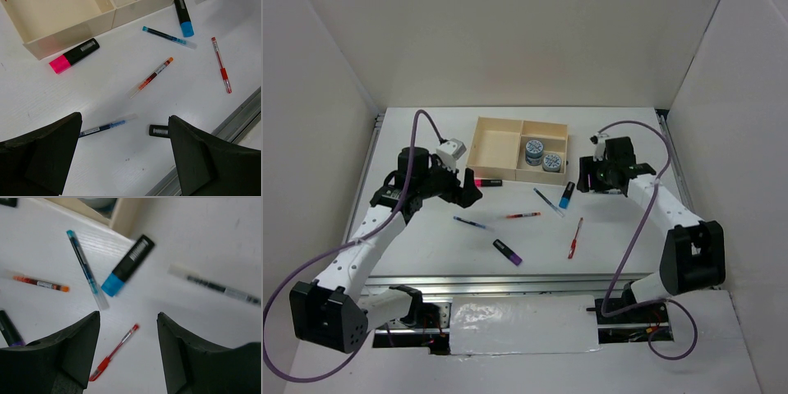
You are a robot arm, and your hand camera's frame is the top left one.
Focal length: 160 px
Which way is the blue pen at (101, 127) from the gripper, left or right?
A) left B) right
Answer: A) left
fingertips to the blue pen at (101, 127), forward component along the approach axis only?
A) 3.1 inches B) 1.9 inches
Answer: A) 3.1 inches
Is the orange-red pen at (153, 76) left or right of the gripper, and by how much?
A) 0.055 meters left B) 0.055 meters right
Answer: B) 0.055 meters right
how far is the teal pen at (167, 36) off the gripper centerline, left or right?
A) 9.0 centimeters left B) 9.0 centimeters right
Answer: B) 9.0 centimeters right
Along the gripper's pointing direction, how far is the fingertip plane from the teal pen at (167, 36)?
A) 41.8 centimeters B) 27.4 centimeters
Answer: B) 27.4 centimeters
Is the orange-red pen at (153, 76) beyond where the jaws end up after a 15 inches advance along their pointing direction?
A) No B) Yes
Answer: A) No
